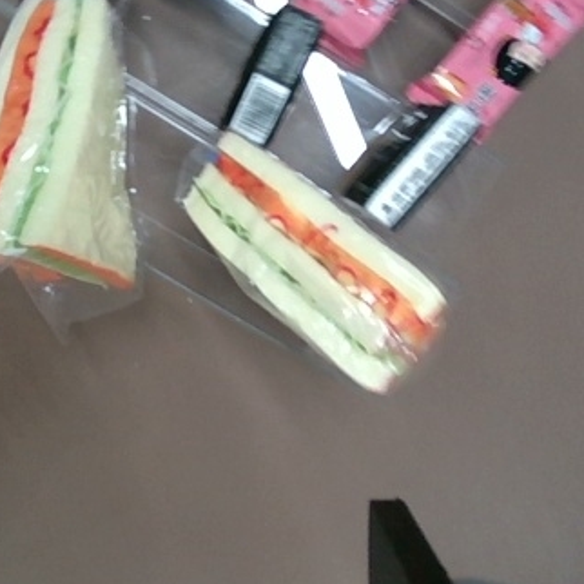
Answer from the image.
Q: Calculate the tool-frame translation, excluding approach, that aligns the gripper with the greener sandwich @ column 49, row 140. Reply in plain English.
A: The in-plane displacement from the gripper axis to the greener sandwich @ column 49, row 140 amounts to 0.058 m to the left and 0.088 m up.
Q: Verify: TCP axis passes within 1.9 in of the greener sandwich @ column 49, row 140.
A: no
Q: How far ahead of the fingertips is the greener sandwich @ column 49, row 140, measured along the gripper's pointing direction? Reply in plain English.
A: The gripper's remaining advance to be level with the greener sandwich @ column 49, row 140 is 0.143 m.
